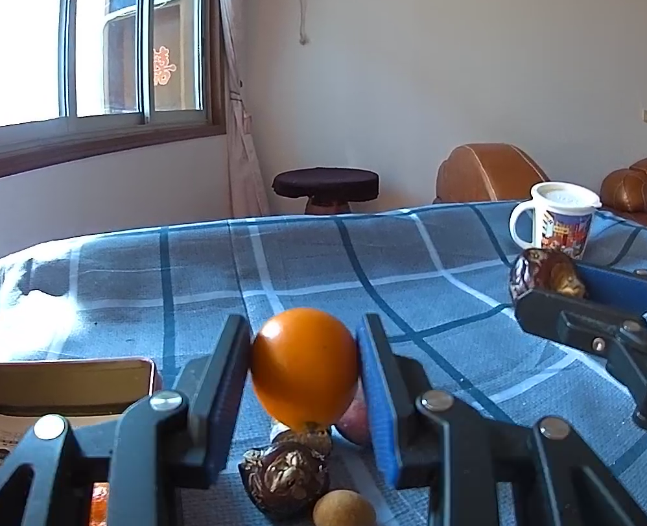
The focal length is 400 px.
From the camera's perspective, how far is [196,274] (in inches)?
15.51

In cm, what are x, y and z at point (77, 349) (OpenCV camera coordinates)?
(-21.0, 8.0, 28.9)

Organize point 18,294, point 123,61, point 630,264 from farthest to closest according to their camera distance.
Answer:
point 123,61 > point 630,264 > point 18,294

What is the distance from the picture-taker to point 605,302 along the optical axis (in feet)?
0.484

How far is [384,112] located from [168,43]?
1.381m

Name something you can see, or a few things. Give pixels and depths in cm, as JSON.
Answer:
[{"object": "reddish fruit", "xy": [355, 419], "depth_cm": 20.3}, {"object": "dark wrinkled fruit", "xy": [286, 477], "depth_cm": 16.7}, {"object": "lidded printed mug", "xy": [556, 216], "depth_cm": 42.8}, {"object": "table", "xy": [249, 274], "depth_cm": 41.2}, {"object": "small tan round fruit", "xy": [343, 514], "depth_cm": 15.3}]

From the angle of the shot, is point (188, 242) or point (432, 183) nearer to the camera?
point (188, 242)

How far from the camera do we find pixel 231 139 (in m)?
2.326

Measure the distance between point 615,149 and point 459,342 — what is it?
108.05 inches

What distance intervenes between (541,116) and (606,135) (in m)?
0.535

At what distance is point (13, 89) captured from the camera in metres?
0.905

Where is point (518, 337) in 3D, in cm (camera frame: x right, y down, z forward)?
(17.3, 6.9, 32.0)

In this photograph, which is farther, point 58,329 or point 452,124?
point 452,124

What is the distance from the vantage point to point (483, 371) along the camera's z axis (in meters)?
0.283

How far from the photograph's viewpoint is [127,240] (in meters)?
0.404

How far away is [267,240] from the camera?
0.441 metres

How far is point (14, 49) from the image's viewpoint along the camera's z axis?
858 millimetres

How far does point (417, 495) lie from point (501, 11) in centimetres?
269.8
